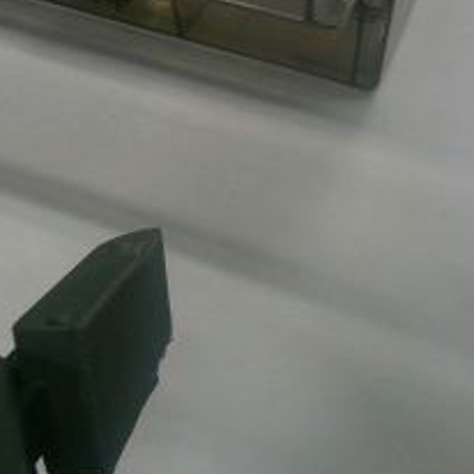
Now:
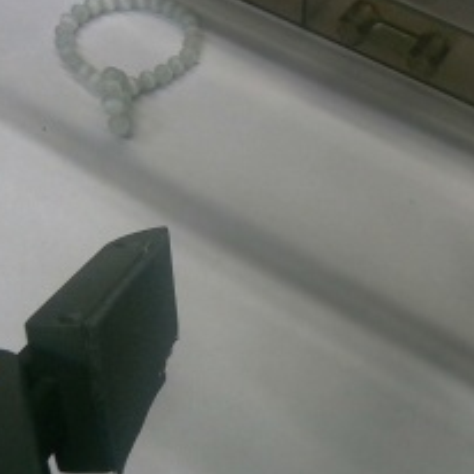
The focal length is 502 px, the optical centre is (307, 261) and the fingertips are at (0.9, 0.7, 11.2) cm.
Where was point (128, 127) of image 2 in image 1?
out of view
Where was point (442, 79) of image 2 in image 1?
[134, 14]
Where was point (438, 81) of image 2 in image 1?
[132, 17]
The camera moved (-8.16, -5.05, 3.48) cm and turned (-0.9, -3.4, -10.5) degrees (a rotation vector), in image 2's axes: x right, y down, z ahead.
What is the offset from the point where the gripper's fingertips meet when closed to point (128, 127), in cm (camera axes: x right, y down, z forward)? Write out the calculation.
Same point in image 1: out of view, so can't triangulate
Depth by eye ≈ 15.7 cm
Right of the camera = (x - centre x) * depth / focal length = (128 - 307) * 15.7 / 502 = -5.6 cm
Down from the camera = (y - centre y) * depth / focal length = (127 - 261) * 15.7 / 502 = -4.2 cm
Offset = (right, down, depth) - fingertips = (-5.6, -4.2, 15.7) - (0.9, 0.7, 11.2) = (-6.5, -4.9, 4.5) cm
Between the fingers? no
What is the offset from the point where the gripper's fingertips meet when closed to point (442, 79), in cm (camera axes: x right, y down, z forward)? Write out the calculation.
Same point in image 1: (134, 14)
Lens distortion: small
With the camera's turn undone = (134, 14) rotated by (0.9, 3.4, 10.5) degrees = (213, -16)
Shift in x = 213 - 442 = -229 px
Pixels from centre = 213 - 307 = -94 px
Depth = (focal length * move right - pixels from centre * move ahead) / shift = (502 * (-8.16) - (-94) * 3.48) / (-229) = (-4096.32 - (-327.12)) / (-229) = -3769.2 / (-229) = 16.5 cm
Right of the camera = (x - centre x) * depth / focal length = (442 - 307) * 16.5 / 502 = 4.4 cm
Down from the camera = (y - centre y) * depth / focal length = (79 - 261) * 16.5 / 502 = -6.0 cm
Offset = (right, down, depth) - fingertips = (4.4, -6.0, 16.5) - (0.9, 0.7, 11.2) = (3.5, -6.7, 5.3) cm
Between the fingers? no
